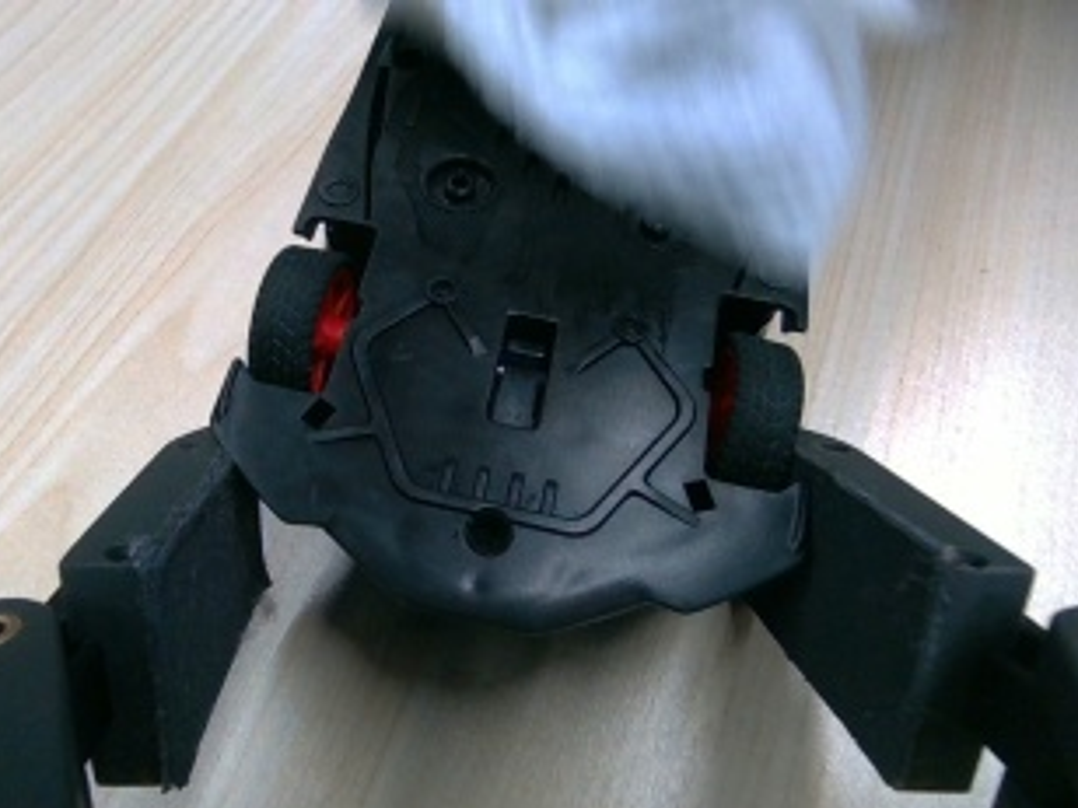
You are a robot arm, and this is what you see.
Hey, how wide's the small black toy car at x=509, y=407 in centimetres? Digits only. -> 6.3
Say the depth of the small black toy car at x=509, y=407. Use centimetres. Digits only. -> 8.3
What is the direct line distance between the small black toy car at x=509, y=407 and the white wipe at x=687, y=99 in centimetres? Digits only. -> 3.9
